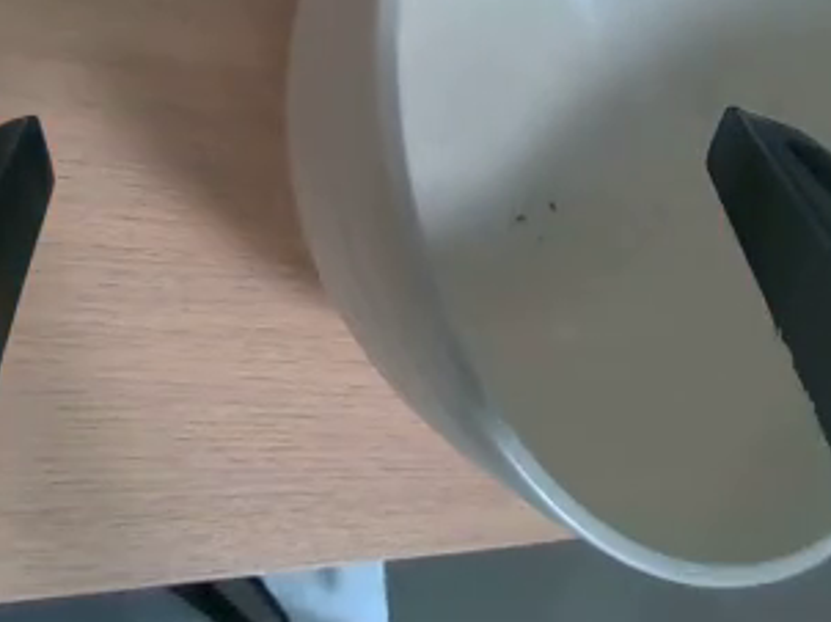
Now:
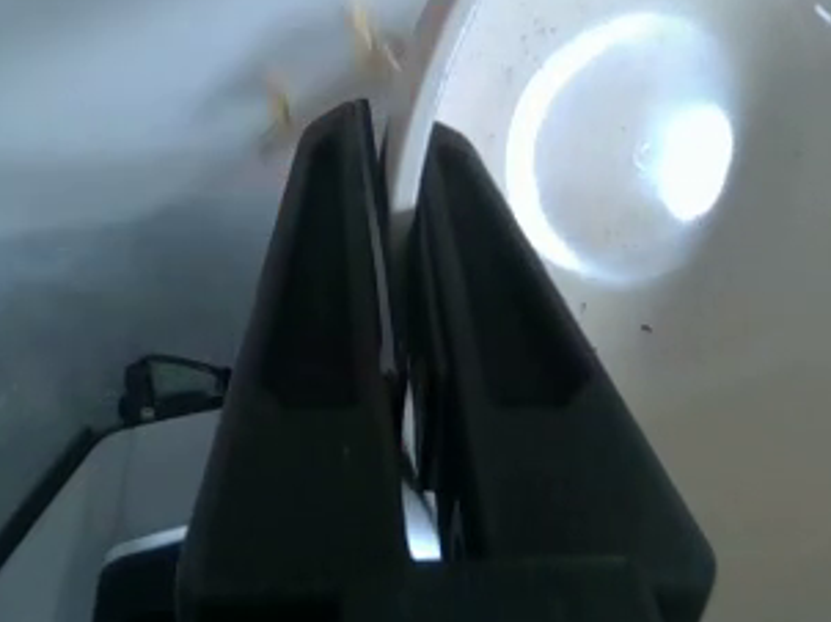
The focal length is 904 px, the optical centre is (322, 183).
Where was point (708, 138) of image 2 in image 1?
out of view
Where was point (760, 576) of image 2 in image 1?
out of view
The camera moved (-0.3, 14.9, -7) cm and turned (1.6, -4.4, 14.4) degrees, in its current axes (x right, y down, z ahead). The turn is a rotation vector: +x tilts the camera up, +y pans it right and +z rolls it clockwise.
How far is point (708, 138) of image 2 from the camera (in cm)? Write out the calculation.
In image 1: out of view, so can't triangulate
Depth by eye ≈ 17.8 cm
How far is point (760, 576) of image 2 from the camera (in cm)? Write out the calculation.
In image 1: out of view, so can't triangulate
Depth by eye ≈ 16.5 cm
